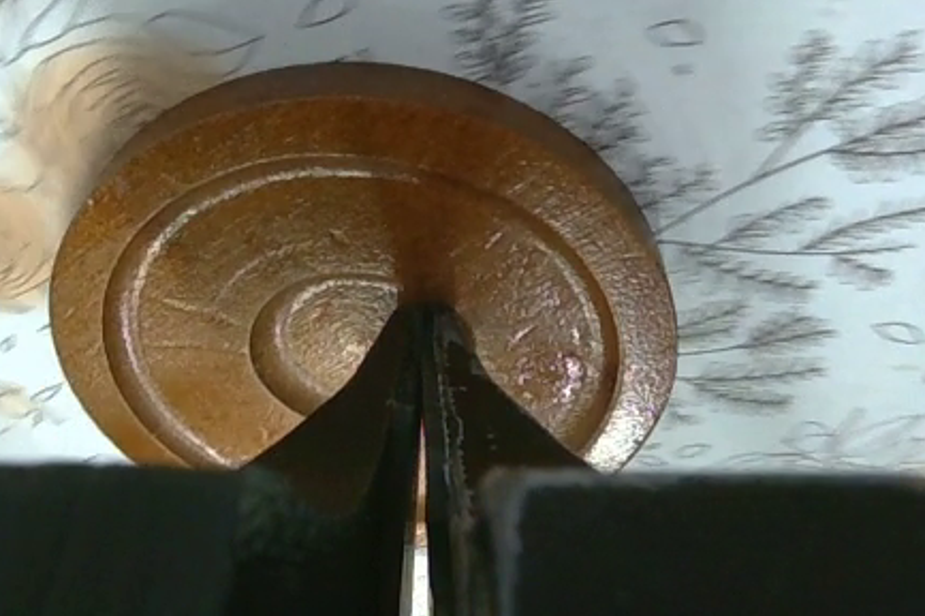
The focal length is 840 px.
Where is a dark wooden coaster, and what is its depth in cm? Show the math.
Position in the image: (246, 244)
Opposite edges: (56, 262), (661, 269)
Size in the image = √((661 - 56)² + (269 - 262)²) = 605 px
Real size ≈ 10.1 cm
Distance from the camera = focal length × real size / size in the image = 840 × 10.1 / 605 = 14.0 cm
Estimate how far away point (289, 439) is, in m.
0.085
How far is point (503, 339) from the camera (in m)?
0.145
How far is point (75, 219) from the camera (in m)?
0.137
